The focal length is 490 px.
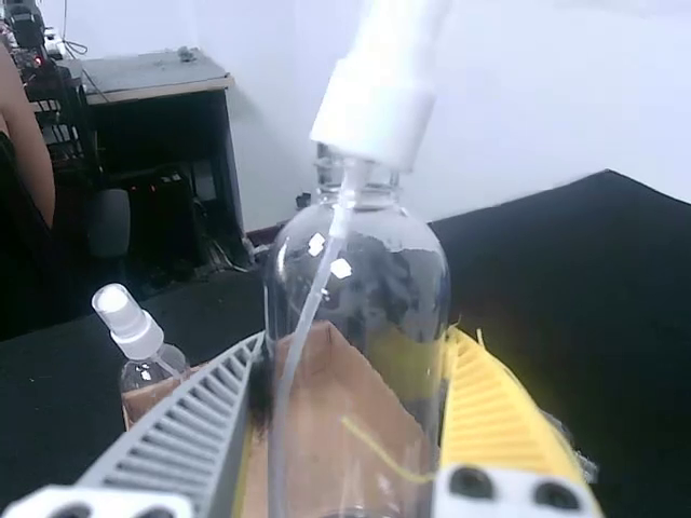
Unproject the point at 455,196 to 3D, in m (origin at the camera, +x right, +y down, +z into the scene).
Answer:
(0.279, -0.130, 1.127)

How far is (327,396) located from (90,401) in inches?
14.54

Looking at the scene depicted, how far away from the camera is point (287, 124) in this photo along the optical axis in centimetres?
178.9

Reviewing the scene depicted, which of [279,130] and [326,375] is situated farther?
[279,130]

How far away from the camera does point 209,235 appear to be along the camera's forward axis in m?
2.03

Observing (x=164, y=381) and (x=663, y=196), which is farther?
(x=663, y=196)

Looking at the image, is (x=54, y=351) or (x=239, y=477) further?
(x=54, y=351)

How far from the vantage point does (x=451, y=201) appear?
3.740ft

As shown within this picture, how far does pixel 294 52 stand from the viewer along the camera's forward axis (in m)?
1.68

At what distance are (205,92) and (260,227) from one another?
0.57m

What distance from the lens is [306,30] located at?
159.3 centimetres

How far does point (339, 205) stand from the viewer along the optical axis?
10.5 centimetres

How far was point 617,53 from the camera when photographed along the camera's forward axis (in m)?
0.71

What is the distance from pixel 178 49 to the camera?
1710 millimetres

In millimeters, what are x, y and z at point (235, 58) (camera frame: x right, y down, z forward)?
(-329, -657, 1661)

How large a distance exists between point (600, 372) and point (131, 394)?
0.37 m

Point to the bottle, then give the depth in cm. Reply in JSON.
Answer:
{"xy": [367, 281], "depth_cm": 10.2}
